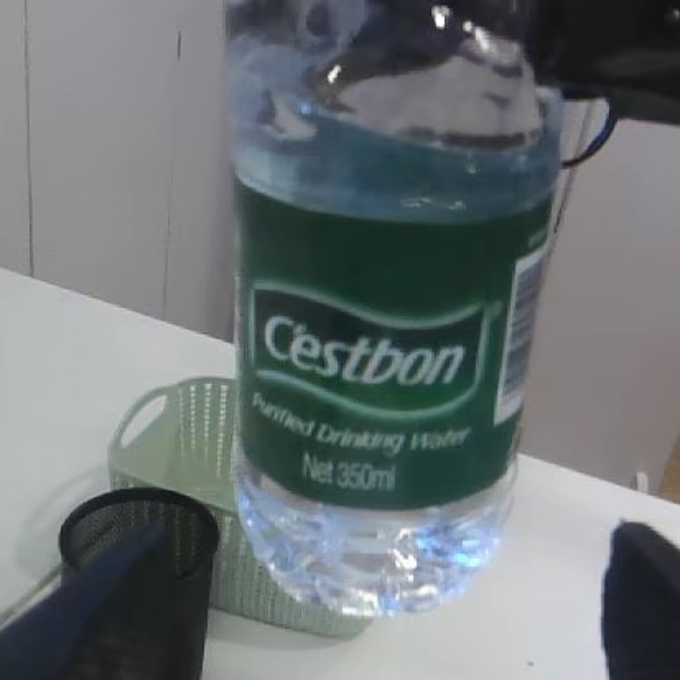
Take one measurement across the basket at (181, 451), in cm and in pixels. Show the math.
Physical size ≈ 19.1 cm
Edge pixels: (150, 394), (282, 626)
Size in the image = √((282 - 150)² + (626 - 394)²) = 267 px
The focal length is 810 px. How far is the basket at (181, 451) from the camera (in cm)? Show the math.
Distance from the camera = focal length · physical size / size in the image = 810 · 19.1 / 267 = 57.9 cm
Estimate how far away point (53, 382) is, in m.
0.75
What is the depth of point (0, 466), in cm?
62.6
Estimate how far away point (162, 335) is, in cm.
87.2
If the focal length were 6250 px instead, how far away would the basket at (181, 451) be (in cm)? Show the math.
Distance from the camera = focal length · physical size / size in the image = 6250 · 19.1 / 267 = 447.1 cm
